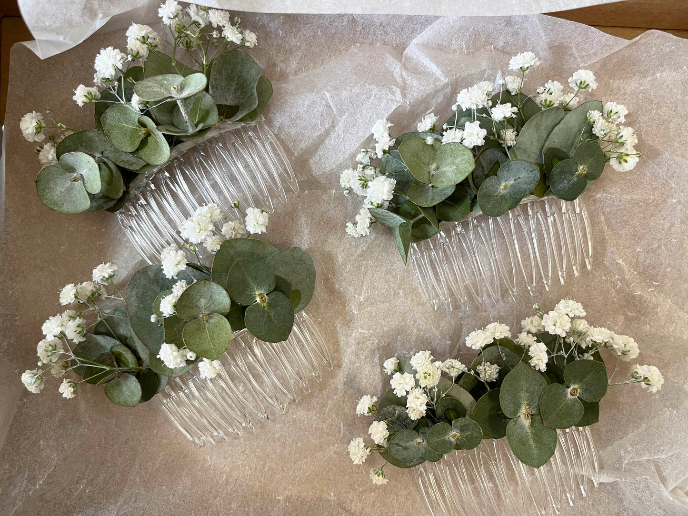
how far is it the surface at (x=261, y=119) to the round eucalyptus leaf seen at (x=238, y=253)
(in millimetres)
around 66mm

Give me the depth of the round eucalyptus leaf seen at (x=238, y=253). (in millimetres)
around 282mm

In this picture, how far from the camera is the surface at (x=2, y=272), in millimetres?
around 291mm

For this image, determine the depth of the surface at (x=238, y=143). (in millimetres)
around 307mm

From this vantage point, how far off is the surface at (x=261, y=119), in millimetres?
around 309mm

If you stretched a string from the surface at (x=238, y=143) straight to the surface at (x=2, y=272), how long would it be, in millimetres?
around 113mm

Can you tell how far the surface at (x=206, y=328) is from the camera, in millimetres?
around 271mm

